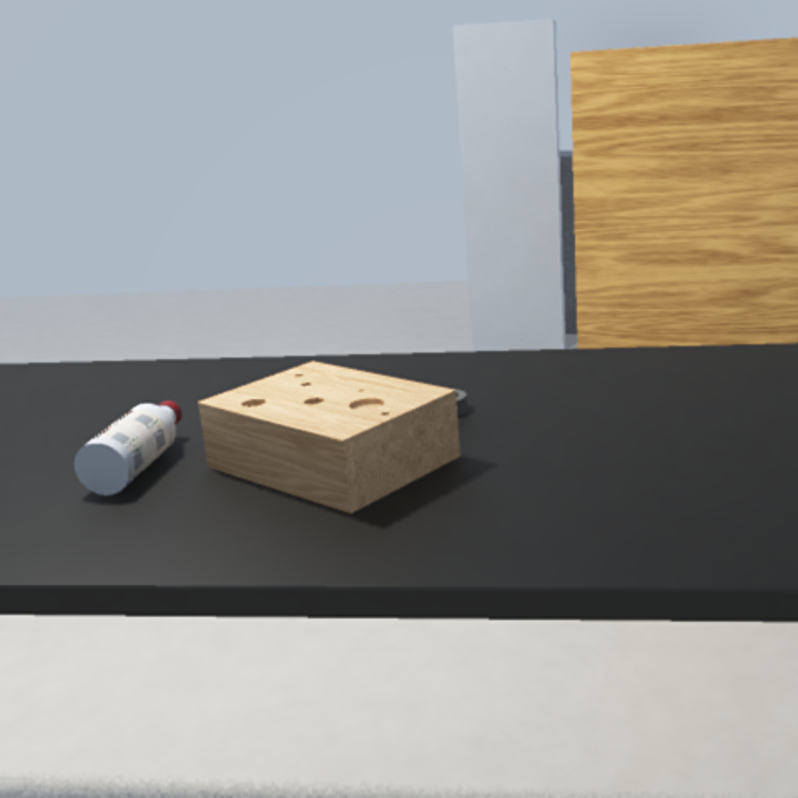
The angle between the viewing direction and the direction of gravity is 71°.
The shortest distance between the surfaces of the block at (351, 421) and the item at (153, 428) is 2.1in.
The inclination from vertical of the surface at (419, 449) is 0°.
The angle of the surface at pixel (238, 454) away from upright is 0°.
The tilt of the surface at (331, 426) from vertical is 90°.
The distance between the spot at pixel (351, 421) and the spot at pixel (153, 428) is 9.9in.
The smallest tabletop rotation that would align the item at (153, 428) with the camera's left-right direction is 78°.
